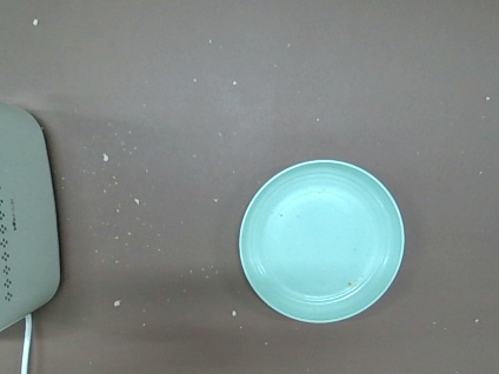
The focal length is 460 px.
the blue plate at column 321, row 236 measured width = 20 cm.
sensor-to-blue plate at column 321, row 236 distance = 56 cm.
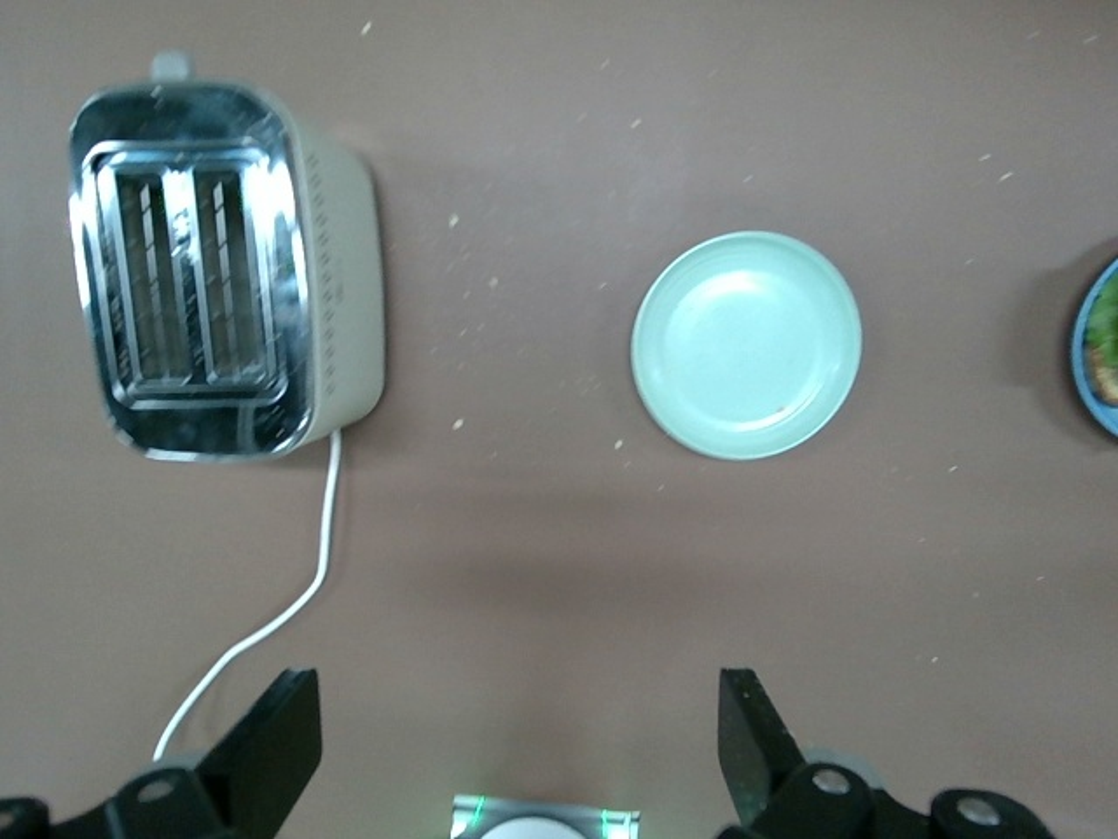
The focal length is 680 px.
the toaster measured width = 22 cm.
sensor-to-toaster distance = 45 cm.
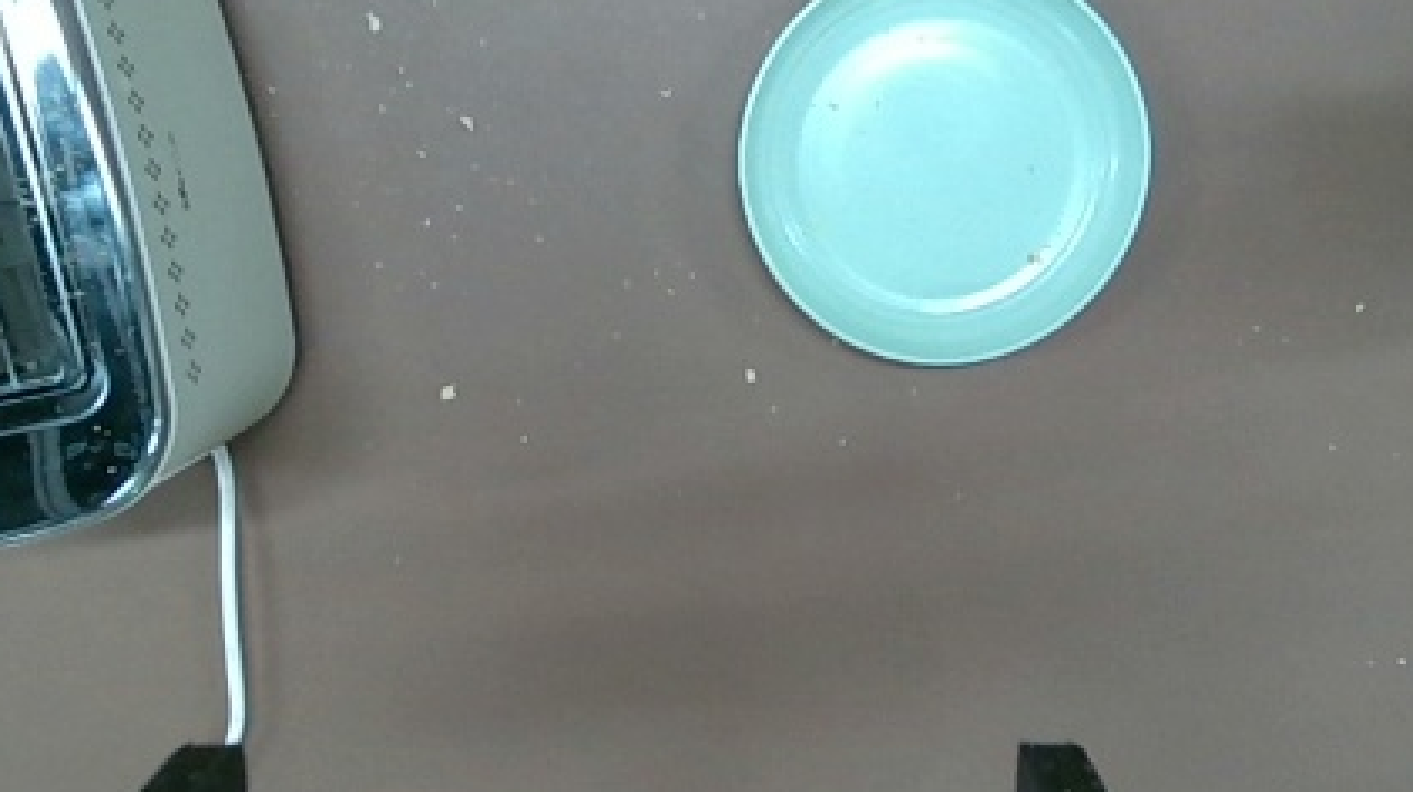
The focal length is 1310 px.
sensor-to-toaster distance = 45 cm.
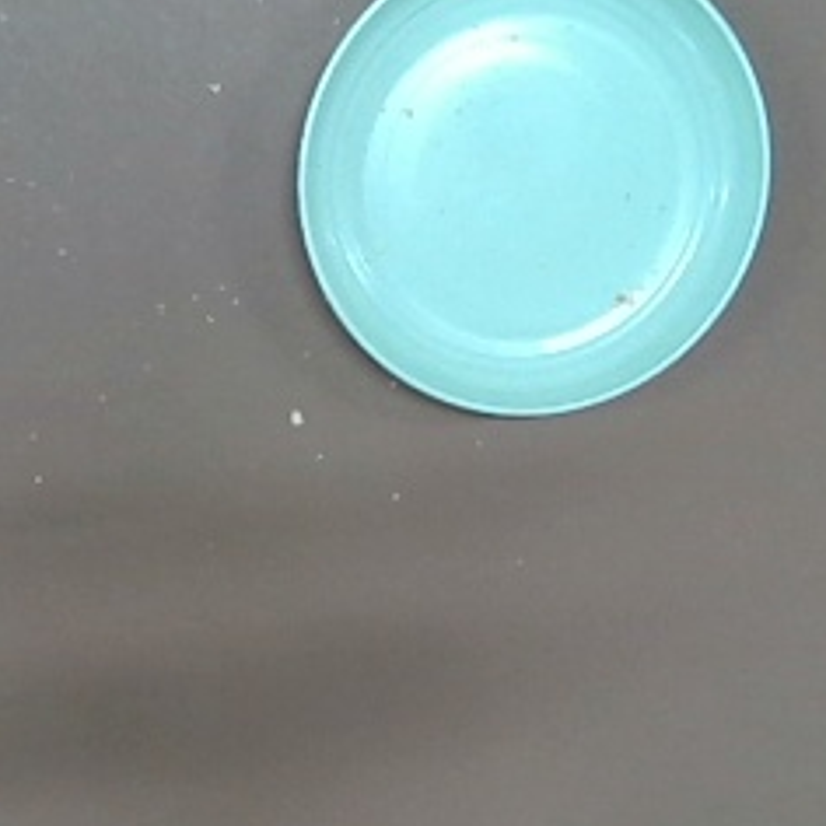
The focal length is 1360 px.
sensor-to-blue plate at column 537, row 155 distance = 58 cm.
